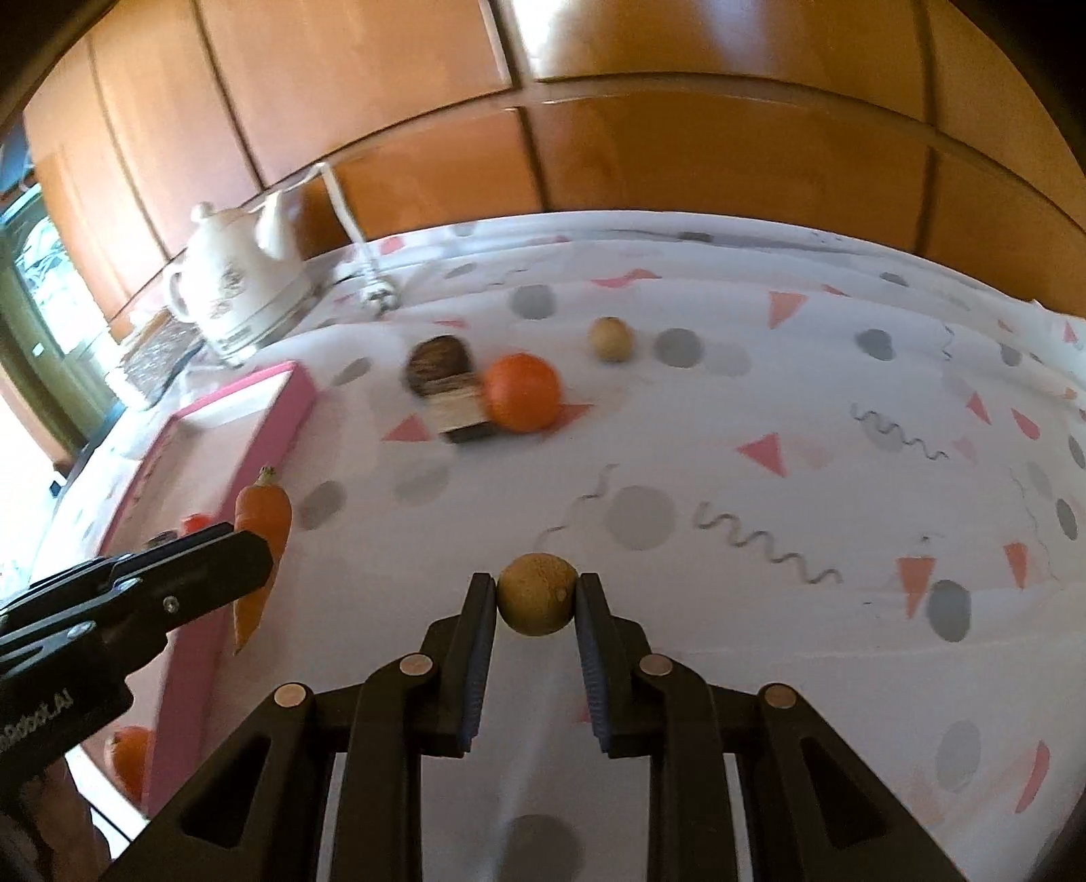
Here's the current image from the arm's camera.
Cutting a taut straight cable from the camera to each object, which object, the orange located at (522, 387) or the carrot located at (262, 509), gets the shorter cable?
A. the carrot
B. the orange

A

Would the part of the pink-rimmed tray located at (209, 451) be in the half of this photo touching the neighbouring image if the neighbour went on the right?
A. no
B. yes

A

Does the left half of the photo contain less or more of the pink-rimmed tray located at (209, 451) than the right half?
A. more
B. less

A

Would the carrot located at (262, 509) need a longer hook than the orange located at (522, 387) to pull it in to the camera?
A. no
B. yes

A

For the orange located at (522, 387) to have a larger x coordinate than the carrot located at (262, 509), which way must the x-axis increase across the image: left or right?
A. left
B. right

B

